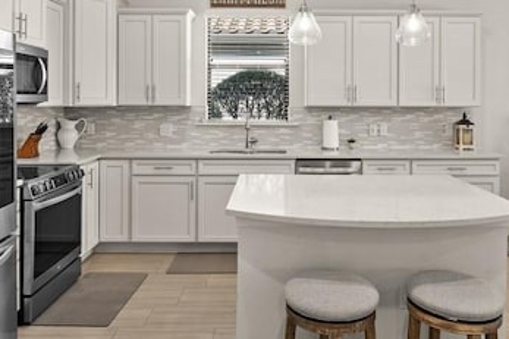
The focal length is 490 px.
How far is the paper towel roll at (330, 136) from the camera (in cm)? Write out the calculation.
Endpoints: (331, 117), (330, 150)
True size ≈ 31.8 cm
Size in the image = √((331 - 330)² + (150 - 117)²) = 33 px
Depth = focal length × true size / size in the image = 490 × 31.8 / 33 = 472.2 cm
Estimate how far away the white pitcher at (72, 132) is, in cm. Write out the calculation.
Endpoints: (70, 118), (70, 150)
True size ≈ 29.8 cm
Size in the image = 150 - 118 = 32 px
Depth = focal length × true size / size in the image = 490 × 29.8 / 32 = 456.3 cm
